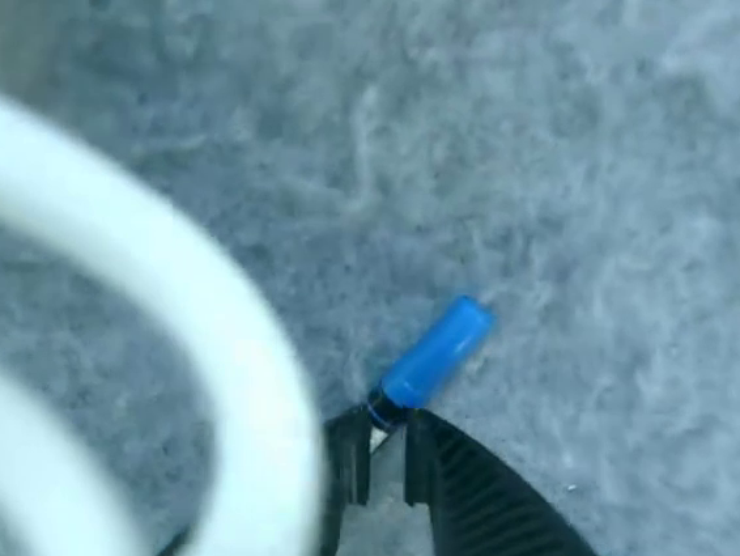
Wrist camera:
- Guess how far the blue-capped pen is from the lens.
- about 0.119 meters
- I'm about to grab the blue-capped pen. How wide is it?
- about 0.010 meters
